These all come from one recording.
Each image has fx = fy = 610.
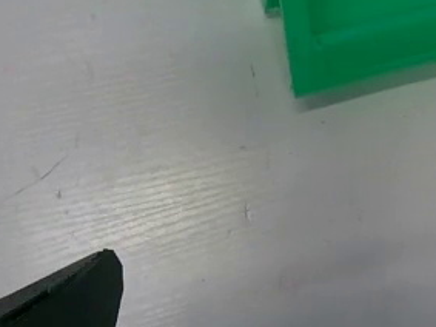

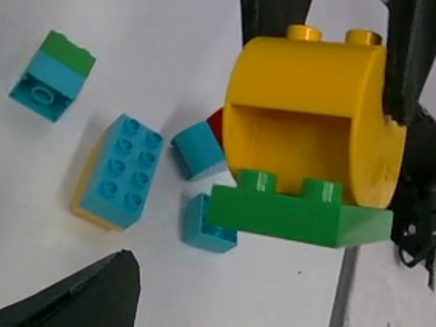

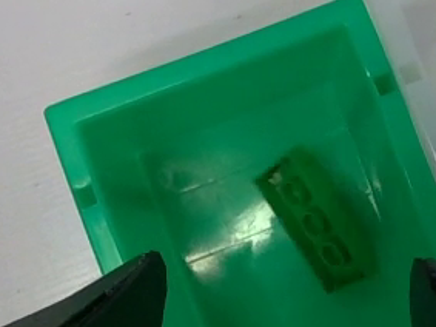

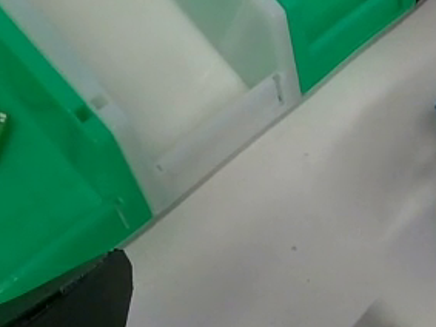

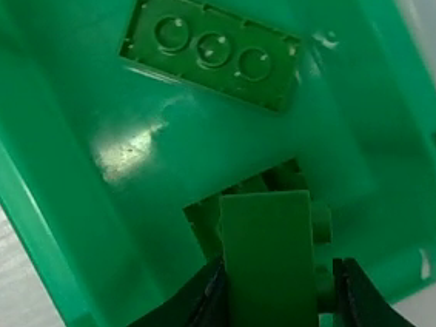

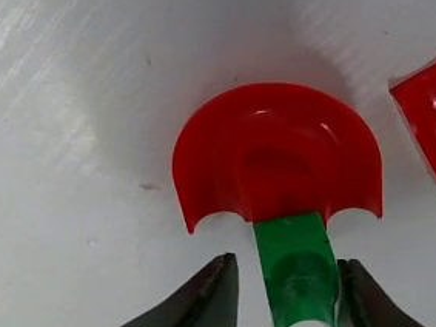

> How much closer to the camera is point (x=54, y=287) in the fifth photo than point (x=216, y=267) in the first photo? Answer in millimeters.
129 millimeters
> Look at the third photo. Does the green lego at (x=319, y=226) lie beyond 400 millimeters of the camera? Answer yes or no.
no
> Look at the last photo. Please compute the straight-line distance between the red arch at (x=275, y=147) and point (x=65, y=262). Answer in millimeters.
68 millimeters
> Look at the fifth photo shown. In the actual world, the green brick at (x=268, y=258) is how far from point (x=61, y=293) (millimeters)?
65 millimeters
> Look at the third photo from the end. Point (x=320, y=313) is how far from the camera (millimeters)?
381 millimeters
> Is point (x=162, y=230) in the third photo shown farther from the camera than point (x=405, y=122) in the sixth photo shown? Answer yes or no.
yes
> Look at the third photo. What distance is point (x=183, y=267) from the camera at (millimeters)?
285 millimeters
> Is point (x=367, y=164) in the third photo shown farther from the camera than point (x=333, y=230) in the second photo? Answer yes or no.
yes
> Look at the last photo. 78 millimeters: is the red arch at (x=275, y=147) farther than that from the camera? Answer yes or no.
yes
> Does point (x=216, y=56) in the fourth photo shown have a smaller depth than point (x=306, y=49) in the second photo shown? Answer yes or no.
no
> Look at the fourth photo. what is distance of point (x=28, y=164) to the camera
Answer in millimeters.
365 millimeters
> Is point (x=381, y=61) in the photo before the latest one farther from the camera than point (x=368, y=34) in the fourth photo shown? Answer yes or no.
no
